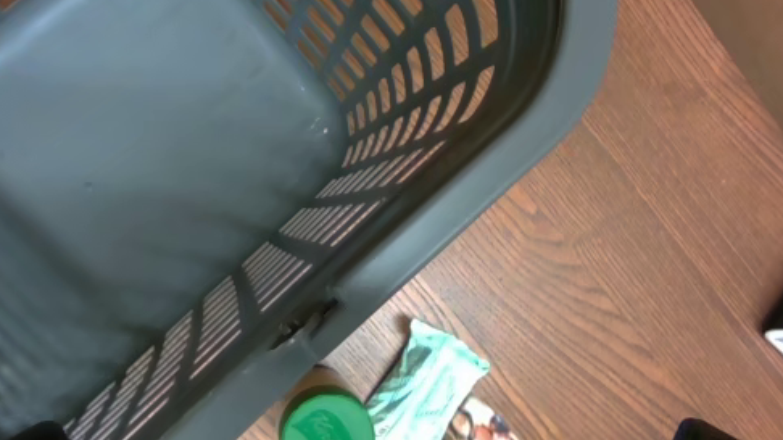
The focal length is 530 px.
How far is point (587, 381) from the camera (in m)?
0.49
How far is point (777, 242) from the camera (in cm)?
52.3
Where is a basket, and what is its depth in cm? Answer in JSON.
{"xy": [165, 161], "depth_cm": 40.8}
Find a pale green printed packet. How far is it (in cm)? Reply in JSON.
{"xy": [422, 392], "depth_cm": 43.1}
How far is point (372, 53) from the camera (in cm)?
31.5
